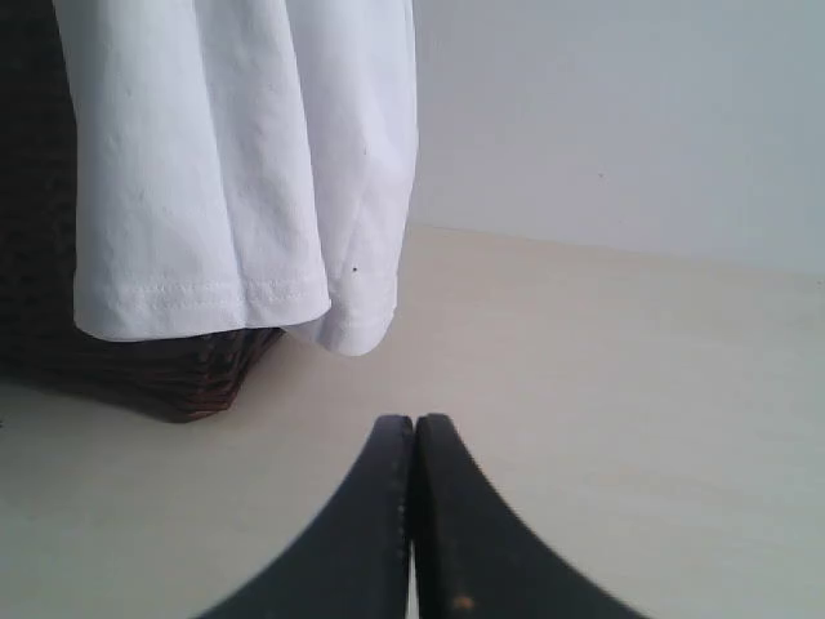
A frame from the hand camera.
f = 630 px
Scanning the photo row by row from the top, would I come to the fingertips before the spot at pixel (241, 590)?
yes
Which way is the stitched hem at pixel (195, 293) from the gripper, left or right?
left
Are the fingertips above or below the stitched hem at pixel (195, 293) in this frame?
below
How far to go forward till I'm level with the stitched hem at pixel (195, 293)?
5.1 inches
